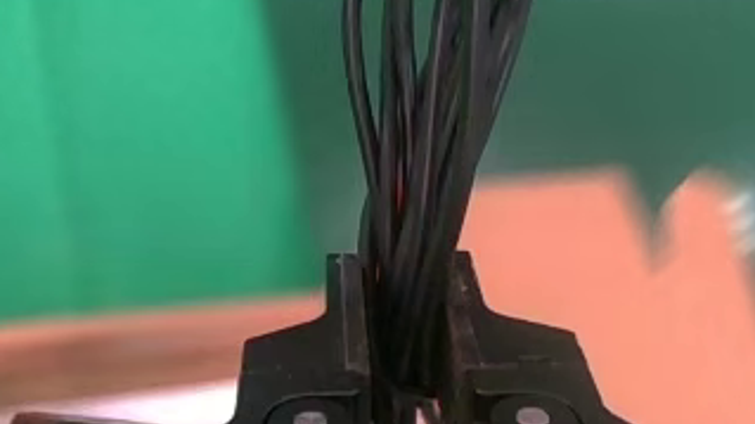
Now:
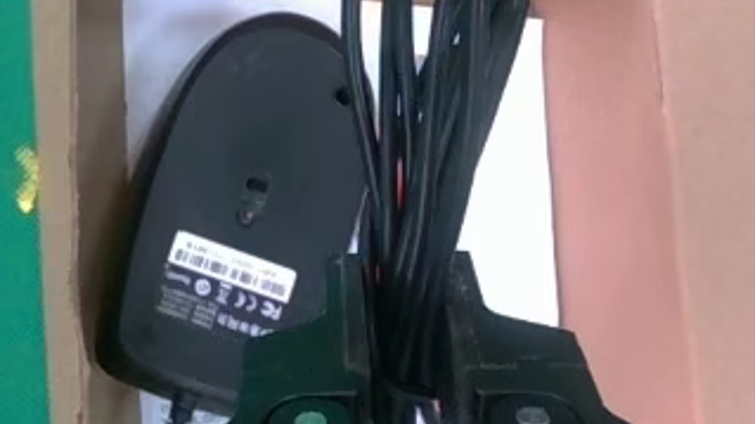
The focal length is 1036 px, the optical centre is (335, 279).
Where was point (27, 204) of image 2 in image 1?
out of view
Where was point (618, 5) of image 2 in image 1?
hidden
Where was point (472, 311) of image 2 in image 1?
on the gripper
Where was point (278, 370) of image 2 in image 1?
on the gripper
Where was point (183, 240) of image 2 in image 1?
out of view
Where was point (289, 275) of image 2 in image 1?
out of view
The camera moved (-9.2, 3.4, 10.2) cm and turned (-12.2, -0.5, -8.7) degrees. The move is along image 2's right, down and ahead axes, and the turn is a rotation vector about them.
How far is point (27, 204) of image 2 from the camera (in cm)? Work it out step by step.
Match in image 1: out of view, so can't triangulate
Depth ≈ 26.3 cm
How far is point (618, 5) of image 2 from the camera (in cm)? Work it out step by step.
Match in image 1: hidden, so can't triangulate
Depth ≈ 32.5 cm
